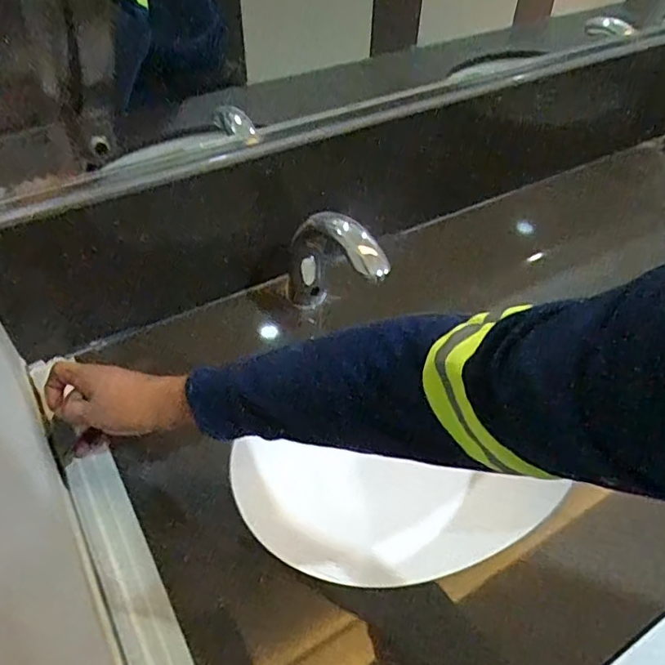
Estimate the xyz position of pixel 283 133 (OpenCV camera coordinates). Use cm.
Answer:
(-5.9, -24.0, 68.9)

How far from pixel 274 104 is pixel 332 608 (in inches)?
39.45

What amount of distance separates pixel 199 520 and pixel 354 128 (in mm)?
508

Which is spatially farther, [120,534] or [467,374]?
[120,534]

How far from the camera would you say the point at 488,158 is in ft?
2.73

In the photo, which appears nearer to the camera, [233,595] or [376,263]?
[233,595]

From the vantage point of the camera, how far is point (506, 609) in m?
0.53

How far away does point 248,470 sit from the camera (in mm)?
777

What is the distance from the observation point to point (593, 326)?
0.941 ft

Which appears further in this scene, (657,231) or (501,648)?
(657,231)

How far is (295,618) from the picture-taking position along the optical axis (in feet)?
1.72

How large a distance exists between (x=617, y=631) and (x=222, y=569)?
36.4 cm

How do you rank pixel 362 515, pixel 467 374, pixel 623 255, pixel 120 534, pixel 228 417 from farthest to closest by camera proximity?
pixel 623 255, pixel 362 515, pixel 120 534, pixel 228 417, pixel 467 374

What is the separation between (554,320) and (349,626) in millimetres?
365

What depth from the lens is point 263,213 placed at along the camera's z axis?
762 mm

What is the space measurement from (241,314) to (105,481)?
307 mm

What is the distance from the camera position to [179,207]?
74.7 cm

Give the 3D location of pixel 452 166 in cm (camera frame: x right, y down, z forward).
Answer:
(17.5, -24.3, 83.6)

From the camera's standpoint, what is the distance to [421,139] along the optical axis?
0.80 meters

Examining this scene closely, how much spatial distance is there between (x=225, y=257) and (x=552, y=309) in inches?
21.76

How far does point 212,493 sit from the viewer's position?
58.9 cm

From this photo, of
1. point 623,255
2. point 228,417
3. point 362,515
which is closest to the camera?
point 228,417

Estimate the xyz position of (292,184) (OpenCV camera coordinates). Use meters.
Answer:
(-0.051, -0.192, 0.738)
